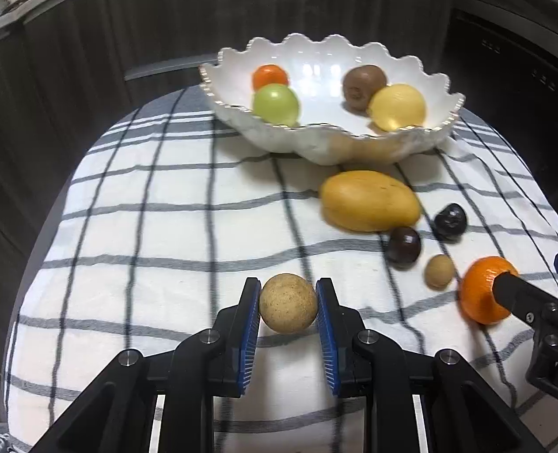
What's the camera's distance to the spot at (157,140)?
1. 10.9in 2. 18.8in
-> 1.
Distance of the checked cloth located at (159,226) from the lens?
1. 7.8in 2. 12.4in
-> 1.
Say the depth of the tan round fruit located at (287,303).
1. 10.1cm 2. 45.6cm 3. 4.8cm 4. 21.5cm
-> 1.
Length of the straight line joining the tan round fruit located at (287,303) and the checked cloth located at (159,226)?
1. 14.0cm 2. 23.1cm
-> 1.
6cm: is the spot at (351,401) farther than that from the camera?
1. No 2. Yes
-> 2.
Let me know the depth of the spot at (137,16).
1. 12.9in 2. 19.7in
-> 2.
